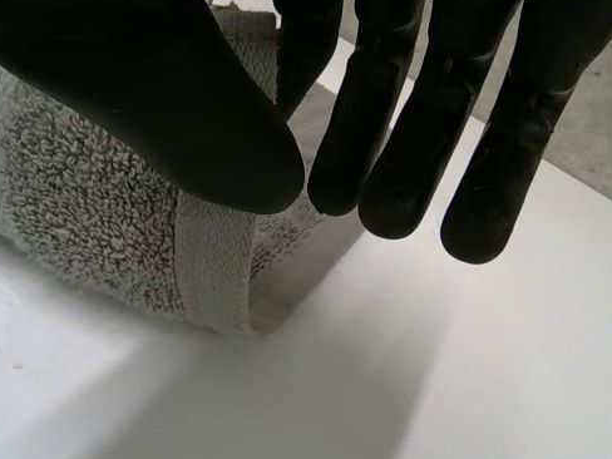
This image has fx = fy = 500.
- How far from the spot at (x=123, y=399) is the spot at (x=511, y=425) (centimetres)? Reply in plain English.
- The 3D distance between the spot at (x=511, y=425) and the spot at (x=123, y=399) comes to 15.8 centimetres.
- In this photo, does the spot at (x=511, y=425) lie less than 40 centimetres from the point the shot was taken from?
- Yes.
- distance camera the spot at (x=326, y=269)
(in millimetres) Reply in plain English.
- The range from the camera to the spot at (x=326, y=269) is 232 millimetres.
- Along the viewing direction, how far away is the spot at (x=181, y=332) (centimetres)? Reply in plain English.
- The camera sees the spot at (x=181, y=332) at a depth of 17.5 centimetres.
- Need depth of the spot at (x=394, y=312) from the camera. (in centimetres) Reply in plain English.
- The spot at (x=394, y=312) lies at roughly 23.5 centimetres from the camera.
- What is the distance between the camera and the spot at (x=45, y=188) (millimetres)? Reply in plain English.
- From the viewpoint of this photo, the spot at (x=45, y=188) is 144 millimetres away.
